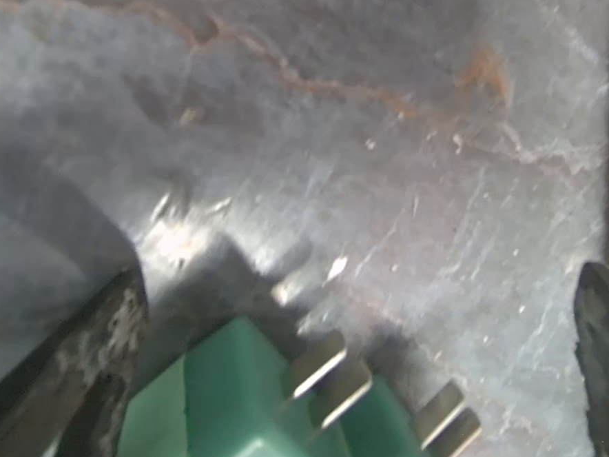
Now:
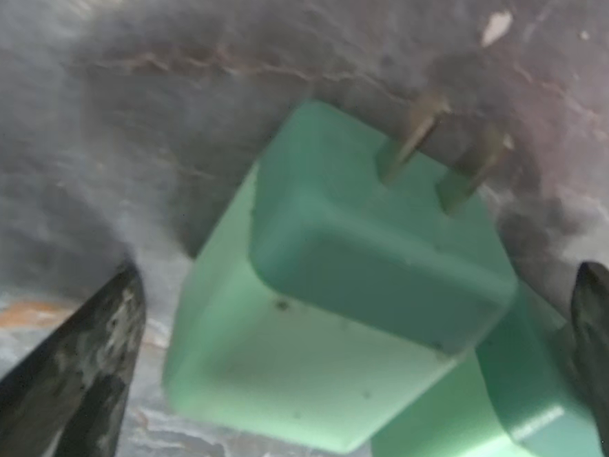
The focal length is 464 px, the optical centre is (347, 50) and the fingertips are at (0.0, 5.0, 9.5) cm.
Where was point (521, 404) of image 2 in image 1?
out of view
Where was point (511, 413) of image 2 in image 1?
out of view
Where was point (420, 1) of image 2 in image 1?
[286, 255]
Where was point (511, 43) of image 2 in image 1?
[346, 277]
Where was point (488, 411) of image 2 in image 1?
out of view
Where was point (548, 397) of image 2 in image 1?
out of view
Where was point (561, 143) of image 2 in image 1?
[380, 343]
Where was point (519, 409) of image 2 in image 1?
out of view
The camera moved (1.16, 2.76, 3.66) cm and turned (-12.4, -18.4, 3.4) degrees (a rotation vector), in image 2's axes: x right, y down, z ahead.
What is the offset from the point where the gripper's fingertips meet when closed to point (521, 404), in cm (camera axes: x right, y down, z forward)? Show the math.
Same point in image 1: out of view, so can't triangulate
Estimated depth ≈ 8.4 cm
Right of the camera ≈ 3.2 cm
Down from the camera ≈ 6.0 cm
From the fingertips = (right, down, depth) - fingertips = (3.2, 6.0, 8.4) - (0.0, 5.0, 9.5) = (3.2, 1.0, -1.1) cm
Would closing now pinch that exact spot? maybe
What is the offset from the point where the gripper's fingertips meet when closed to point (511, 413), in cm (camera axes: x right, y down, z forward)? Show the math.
Same point in image 1: out of view, so can't triangulate
Estimated depth ≈ 8.4 cm
Right of the camera ≈ 3.0 cm
Down from the camera ≈ 6.2 cm
From the fingertips = (right, down, depth) - fingertips = (3.0, 6.2, 8.4) - (0.0, 5.0, 9.5) = (3.0, 1.2, -1.1) cm
Would closing now pinch that exact spot? maybe
